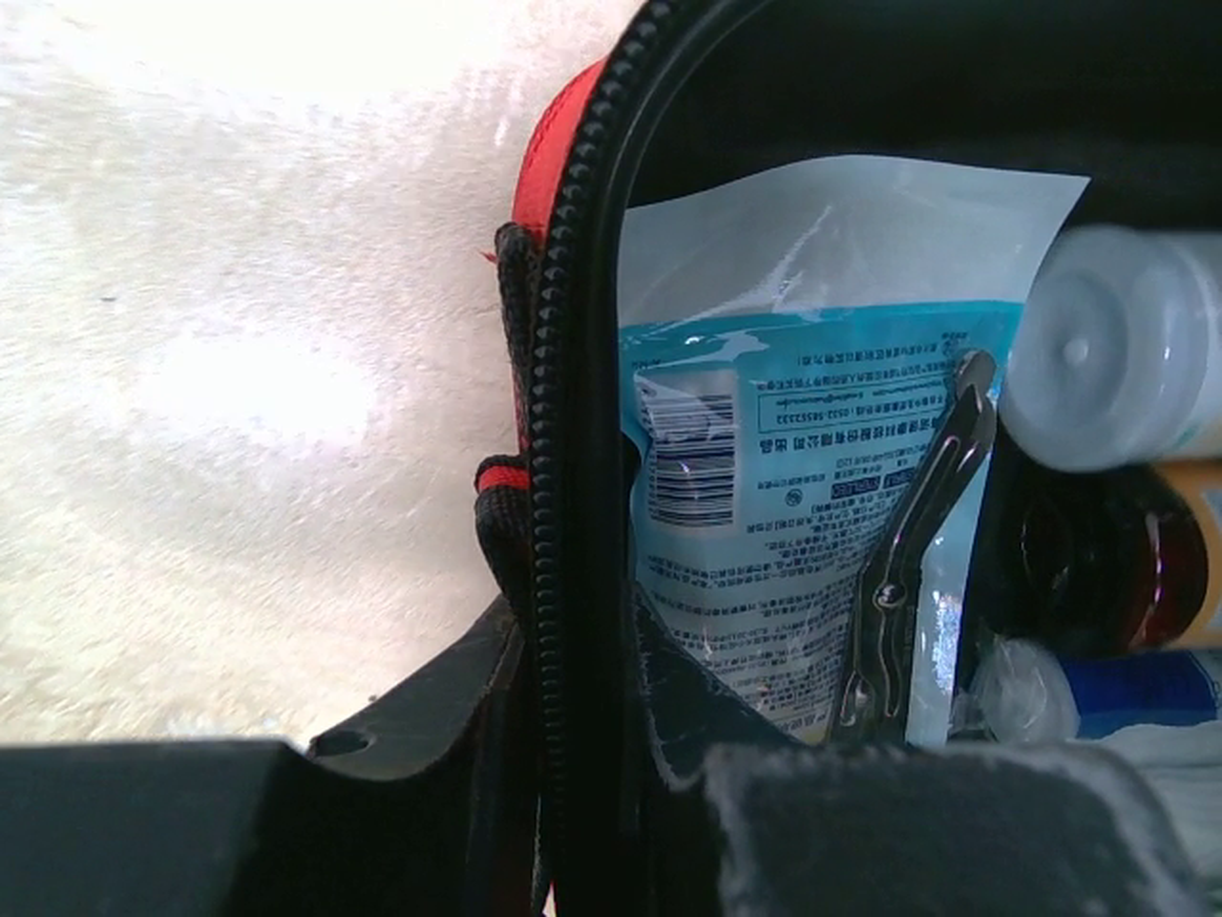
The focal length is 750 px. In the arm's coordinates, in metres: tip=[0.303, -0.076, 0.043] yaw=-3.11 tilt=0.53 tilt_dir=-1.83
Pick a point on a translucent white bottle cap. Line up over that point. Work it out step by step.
Translucent white bottle cap: pixel (1108, 354)
Going straight down, the gripper lands at: (566, 527)
Gap right in the image ≈ 0.103 m
Gap up in the image ≈ 0.046 m
Image right, in the arm's axes = (cos(yaw), sin(yaw)) = (cos(-3.11), sin(-3.11)) = (-1.000, -0.032)
Image up, in the arm's axes = (-sin(yaw), cos(yaw)) = (0.032, -1.000)
Move = gap right × image right + gap up × image up = 0.103 × (-1.000, -0.032) + 0.046 × (0.032, -1.000) = (-0.102, -0.049) m
Target = tip + move = (0.303, -0.076) + (-0.102, -0.049) = (0.201, -0.125) m
Distance to move = √((-0.102)² + (-0.049)²) = 0.113 m
Lined up before the move (within 0.02 m)? 0.113 ≥ 0.02, so no
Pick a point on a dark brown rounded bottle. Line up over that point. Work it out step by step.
Dark brown rounded bottle: pixel (1089, 554)
Going straight down, the gripper lands at: (566, 527)
Gap right in the image ≈ 0.109 m
Gap up in the image ≈ 0.003 m
Image right, in the arm's axes = (cos(yaw), sin(yaw)) = (cos(-3.11), sin(-3.11)) = (-1.000, -0.032)
Image up, in the arm's axes = (-sin(yaw), cos(yaw)) = (0.032, -1.000)
Move = gap right × image right + gap up × image up = 0.109 × (-1.000, -0.032) + 0.003 × (0.032, -1.000) = (-0.109, -0.006) m
Target = tip + move = (0.303, -0.076) + (-0.109, -0.006) = (0.194, -0.082) m
Distance to move = √((-0.109)² + (-0.006)²) = 0.109 m
Lined up before the move (within 0.02 m)? 0.109 ≥ 0.02, so no
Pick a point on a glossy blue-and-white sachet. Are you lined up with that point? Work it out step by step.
Glossy blue-and-white sachet: pixel (802, 478)
Going straight down, the gripper lands at: (566, 527)
Gap right in the image ≈ 0.042 m
Gap up in the image ≈ 0.023 m
Image right, in the arm's axes = (cos(yaw), sin(yaw)) = (cos(-3.11), sin(-3.11)) = (-1.000, -0.032)
Image up, in the arm's axes = (-sin(yaw), cos(yaw)) = (0.032, -1.000)
Move = gap right × image right + gap up × image up = 0.042 × (-1.000, -0.032) + 0.023 × (0.032, -1.000) = (-0.041, -0.024) m
Target = tip + move = (0.303, -0.076) + (-0.041, -0.024) = (0.262, -0.100) m
Distance to move = √((-0.041)² + (-0.024)²) = 0.048 m
Lined up (within 0.02 m)? 0.048 ≥ 0.02, so no
